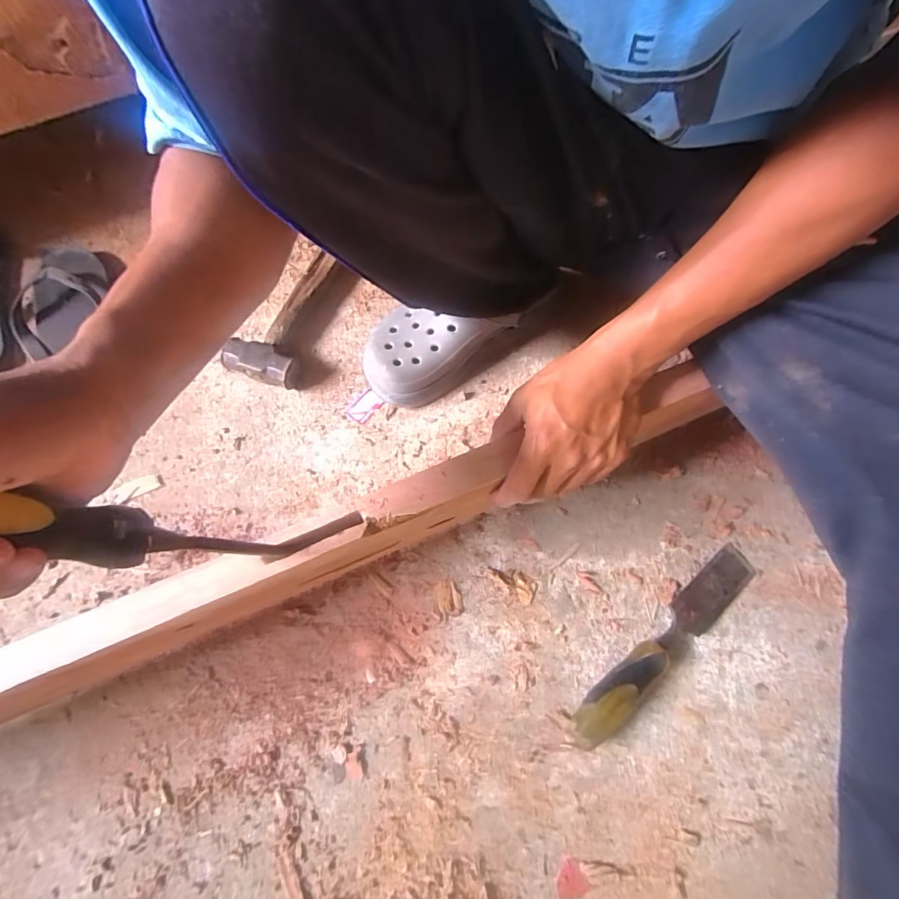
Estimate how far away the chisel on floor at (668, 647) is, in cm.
41.8
